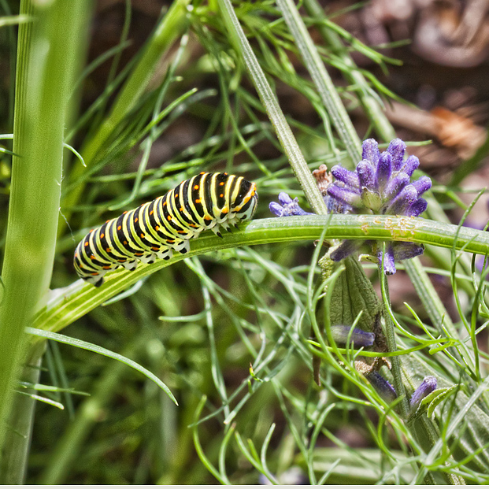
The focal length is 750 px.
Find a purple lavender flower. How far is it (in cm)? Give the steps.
Pixel: (370, 197)
Endpoints: (269, 205), (430, 187)
Size in pixels = √((430 − 269)² + (205 − 187)²) = 162 px
True size ≈ 3.5 cm
Depth = focal length × true size ÷ size in pixels = 750 × 3.5 ÷ 162 = 16.2 cm
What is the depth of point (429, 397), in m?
0.160
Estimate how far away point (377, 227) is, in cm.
15.1
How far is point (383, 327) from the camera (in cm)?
16.7
